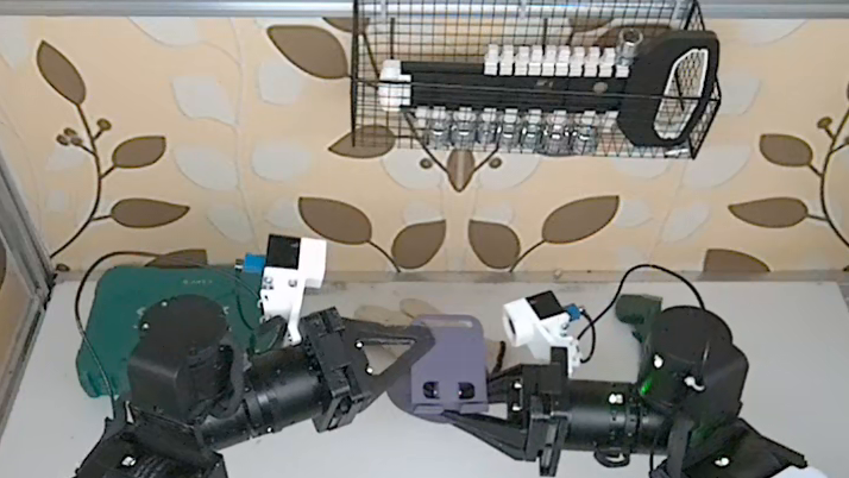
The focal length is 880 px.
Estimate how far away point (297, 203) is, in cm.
117.0
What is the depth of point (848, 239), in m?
1.22
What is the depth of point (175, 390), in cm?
53.8
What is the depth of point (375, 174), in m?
1.13
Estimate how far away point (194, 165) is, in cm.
112.1
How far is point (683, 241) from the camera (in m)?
1.21
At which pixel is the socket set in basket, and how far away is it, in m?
(655, 87), 0.847 m
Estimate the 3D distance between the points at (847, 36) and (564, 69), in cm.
38.2
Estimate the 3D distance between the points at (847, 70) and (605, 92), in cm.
36.7
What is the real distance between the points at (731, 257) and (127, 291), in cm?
83.5
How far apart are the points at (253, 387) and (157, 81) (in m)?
0.57
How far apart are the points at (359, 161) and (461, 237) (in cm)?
18.9
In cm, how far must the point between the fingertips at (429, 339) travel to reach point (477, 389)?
5.3
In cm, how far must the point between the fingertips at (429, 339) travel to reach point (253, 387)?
14.7
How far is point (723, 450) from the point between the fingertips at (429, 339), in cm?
23.3
